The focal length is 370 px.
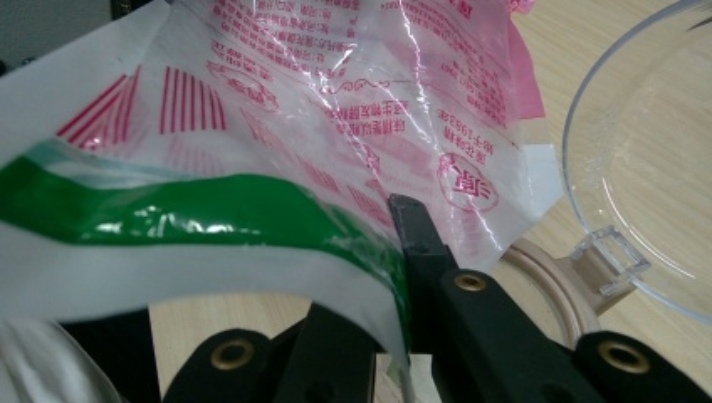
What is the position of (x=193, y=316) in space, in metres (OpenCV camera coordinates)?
(-0.104, 0.074, 0.234)

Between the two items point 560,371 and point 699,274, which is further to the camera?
point 699,274

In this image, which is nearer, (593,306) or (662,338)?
(593,306)

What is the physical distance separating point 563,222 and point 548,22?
0.775 ft

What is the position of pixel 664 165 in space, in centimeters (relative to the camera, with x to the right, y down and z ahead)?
(21.8, -2.5, 25.5)

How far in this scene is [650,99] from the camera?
0.290 meters

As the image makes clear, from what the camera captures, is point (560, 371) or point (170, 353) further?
point (170, 353)

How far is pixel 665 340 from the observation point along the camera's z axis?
7.65 inches

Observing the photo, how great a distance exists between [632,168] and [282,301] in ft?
0.848

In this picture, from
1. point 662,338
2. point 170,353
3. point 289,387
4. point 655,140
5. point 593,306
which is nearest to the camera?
point 289,387

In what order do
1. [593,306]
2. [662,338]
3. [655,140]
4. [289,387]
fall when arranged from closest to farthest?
[289,387] → [593,306] → [662,338] → [655,140]

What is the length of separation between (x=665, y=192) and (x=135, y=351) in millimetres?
426

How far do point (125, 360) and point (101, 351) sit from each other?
0.067ft

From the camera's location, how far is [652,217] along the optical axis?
234 mm

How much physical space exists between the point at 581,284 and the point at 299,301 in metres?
0.159

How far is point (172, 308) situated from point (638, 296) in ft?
0.938

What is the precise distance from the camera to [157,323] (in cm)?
23.4

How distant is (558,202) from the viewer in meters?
0.249

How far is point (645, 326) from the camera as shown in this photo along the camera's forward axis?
0.652 ft

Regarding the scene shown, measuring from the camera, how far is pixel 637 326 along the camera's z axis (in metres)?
0.199

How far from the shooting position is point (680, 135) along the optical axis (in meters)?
0.268

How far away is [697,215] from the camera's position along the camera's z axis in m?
0.231

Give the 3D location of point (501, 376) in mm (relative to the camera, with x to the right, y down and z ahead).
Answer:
(19, 23, 48)
